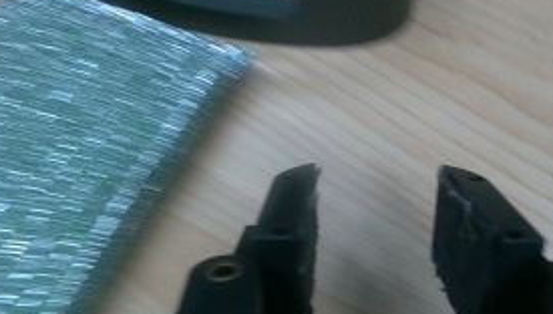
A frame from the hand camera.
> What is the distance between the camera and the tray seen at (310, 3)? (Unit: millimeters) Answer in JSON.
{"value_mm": 157}
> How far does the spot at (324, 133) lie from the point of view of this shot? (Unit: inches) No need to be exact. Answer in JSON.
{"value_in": 6}
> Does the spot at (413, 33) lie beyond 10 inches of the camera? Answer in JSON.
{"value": false}
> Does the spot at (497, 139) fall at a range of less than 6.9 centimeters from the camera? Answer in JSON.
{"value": false}
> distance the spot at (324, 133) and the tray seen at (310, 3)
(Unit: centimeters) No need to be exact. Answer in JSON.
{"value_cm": 5}
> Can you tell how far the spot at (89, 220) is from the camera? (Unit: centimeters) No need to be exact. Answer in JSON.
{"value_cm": 14}
